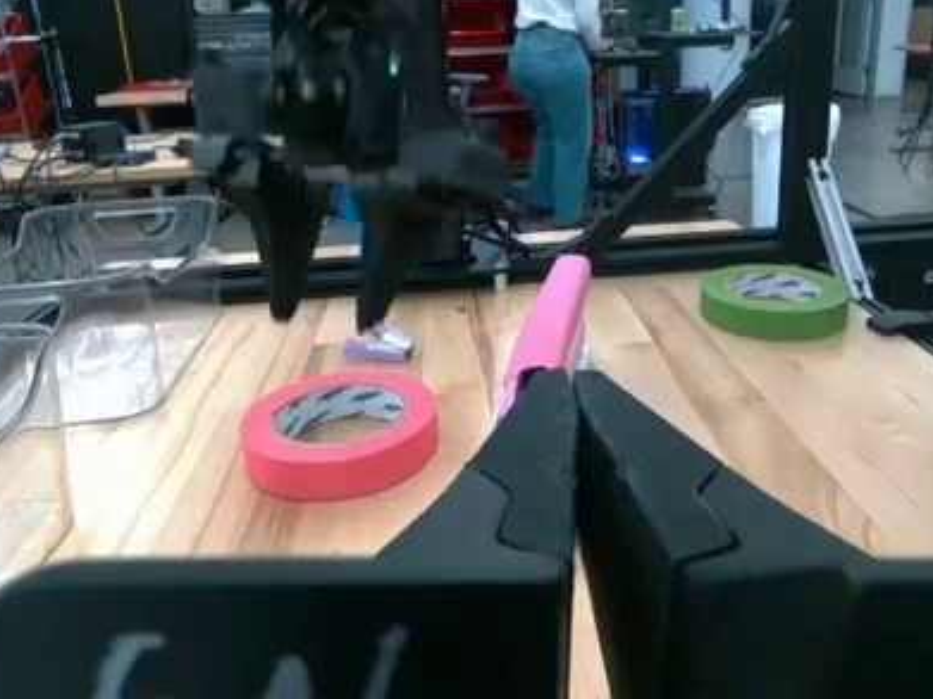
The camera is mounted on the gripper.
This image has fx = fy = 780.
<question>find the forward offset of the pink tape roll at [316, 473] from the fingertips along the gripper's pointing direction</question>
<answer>10.6 inches</answer>
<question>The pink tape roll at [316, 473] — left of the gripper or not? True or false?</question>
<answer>True</answer>
